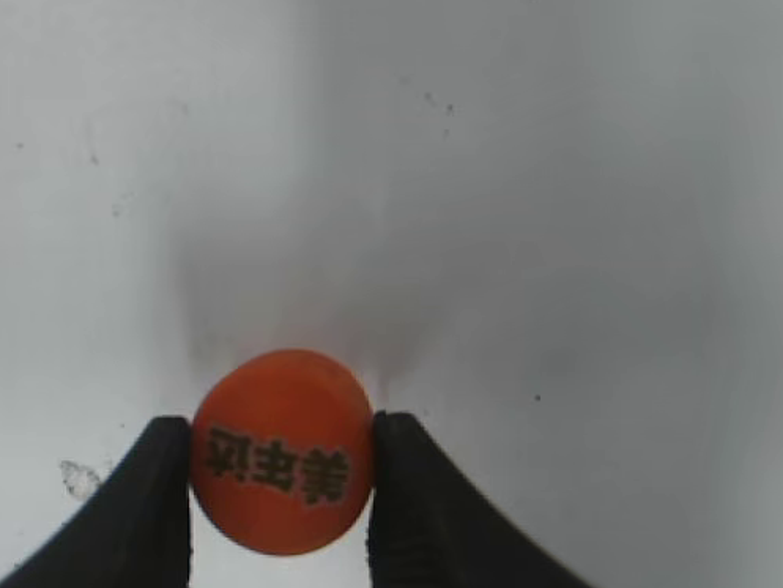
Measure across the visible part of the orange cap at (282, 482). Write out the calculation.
Physical size: about 3.0 cm
Edge pixels: (282, 350), (282, 555)
Size in pixels = 555 - 350 = 205 px
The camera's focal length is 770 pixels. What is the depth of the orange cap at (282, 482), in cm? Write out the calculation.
Depth = focal length * physical size / size in pixels = 770 * 3.0 / 205 = 11.3 cm
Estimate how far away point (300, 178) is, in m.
0.128
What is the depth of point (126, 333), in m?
0.137
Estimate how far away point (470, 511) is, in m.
0.089
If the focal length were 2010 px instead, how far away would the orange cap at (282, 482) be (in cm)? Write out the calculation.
Depth = focal length * physical size / size in pixels = 2010 * 3.0 / 205 = 29.4 cm
